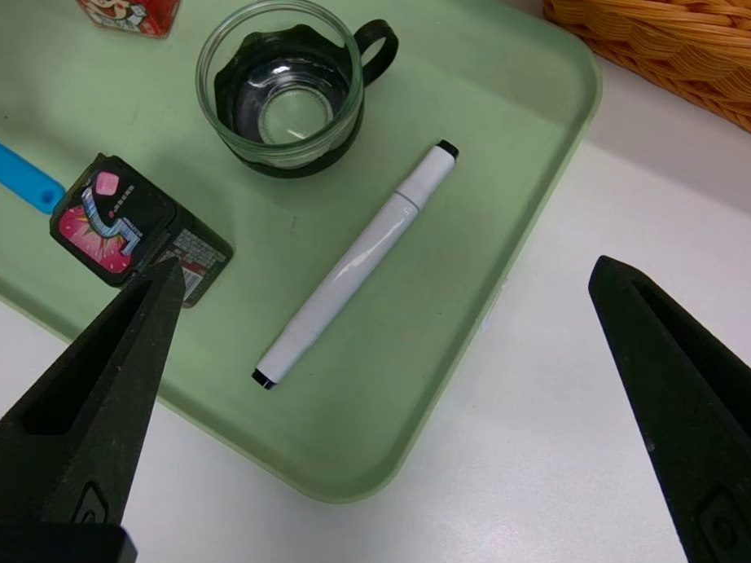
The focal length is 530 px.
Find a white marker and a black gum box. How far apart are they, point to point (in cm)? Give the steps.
White marker: at (356, 260), depth ≈ 26.2 cm
Black gum box: at (129, 221), depth ≈ 20.4 cm
Gap across the image ≈ 9.0 cm
Depth gap = 26.2 - 20.4 = 5.8 cm
Total distance = sqrt(gap across the image^2 + depth gap^2) = sqrt(9.0^2 + 5.8^2) = 10.7 cm
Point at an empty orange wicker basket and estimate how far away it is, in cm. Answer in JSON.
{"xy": [711, 74], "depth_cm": 24.1}
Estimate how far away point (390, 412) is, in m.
0.26
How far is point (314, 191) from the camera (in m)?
0.28
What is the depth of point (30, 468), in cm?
6.5
